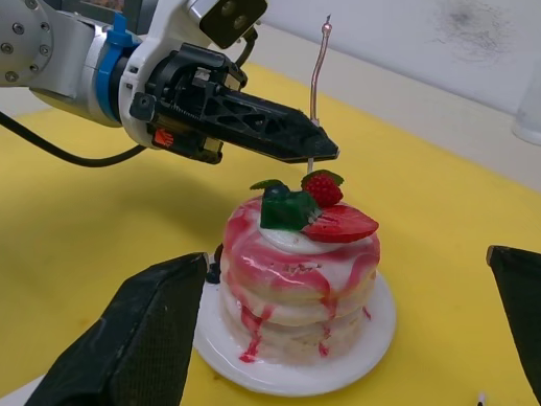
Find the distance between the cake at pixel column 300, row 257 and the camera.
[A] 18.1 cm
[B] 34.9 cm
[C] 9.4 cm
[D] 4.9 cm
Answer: A
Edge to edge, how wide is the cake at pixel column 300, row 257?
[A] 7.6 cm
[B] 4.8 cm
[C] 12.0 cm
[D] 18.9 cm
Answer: A
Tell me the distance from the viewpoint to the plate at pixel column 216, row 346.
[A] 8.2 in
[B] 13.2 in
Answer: A
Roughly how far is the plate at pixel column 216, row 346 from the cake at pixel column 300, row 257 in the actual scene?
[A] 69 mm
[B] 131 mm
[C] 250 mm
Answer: A
